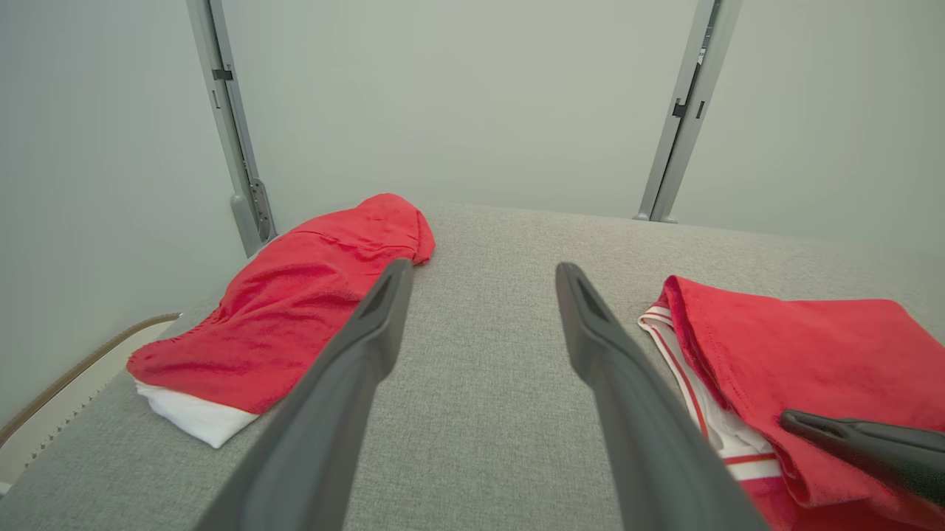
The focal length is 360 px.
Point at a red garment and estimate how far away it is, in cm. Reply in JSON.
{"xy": [238, 362], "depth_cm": 23.3}
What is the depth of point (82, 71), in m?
0.458
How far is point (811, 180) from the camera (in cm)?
78.9
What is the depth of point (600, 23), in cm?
69.1
